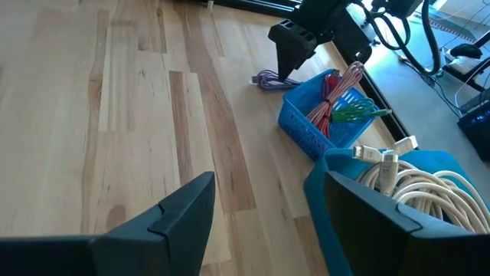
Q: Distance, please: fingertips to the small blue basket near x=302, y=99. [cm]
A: 30.5
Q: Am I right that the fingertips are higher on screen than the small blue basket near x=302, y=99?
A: no
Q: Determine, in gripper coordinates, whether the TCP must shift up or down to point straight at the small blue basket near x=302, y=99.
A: down
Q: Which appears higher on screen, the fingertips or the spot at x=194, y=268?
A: the fingertips
